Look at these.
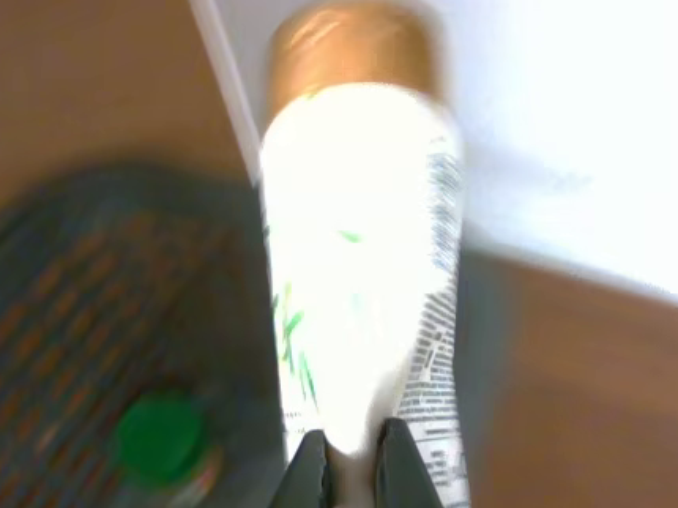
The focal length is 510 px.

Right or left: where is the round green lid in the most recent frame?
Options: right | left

left

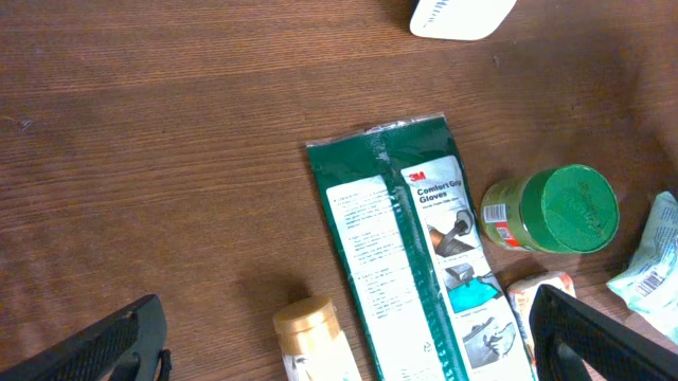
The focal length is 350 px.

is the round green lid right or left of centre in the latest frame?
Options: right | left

right

